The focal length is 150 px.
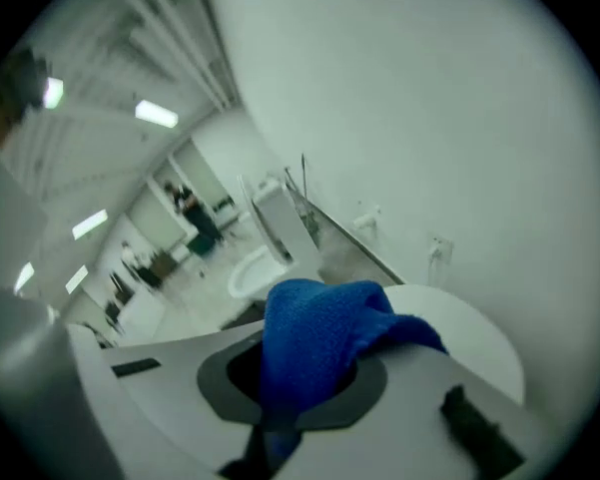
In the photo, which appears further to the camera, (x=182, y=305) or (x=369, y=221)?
(x=182, y=305)

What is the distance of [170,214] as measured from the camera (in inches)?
133.14

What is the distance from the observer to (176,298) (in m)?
2.133

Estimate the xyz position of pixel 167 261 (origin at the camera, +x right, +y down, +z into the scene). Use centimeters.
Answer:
(-395.4, 63.2, 357.9)

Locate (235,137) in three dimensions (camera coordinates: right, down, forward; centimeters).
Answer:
(-156.2, -251.3, 309.1)

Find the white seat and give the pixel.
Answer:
(472, 338)

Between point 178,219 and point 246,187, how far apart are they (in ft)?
14.284

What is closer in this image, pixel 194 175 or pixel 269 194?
pixel 269 194

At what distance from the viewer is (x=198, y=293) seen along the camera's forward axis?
6.087 feet

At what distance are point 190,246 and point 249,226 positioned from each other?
2134mm

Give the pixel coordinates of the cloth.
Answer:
(316, 332)

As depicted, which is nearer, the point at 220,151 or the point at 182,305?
the point at 182,305

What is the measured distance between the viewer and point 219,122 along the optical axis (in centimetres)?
283.6

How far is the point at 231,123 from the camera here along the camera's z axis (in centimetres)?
291.5

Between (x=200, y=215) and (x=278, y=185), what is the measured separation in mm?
2696

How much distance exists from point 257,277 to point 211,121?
13.487 ft

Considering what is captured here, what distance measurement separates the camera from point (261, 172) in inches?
141.72

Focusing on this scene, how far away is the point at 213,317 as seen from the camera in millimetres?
1310

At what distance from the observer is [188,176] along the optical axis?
10.745 ft
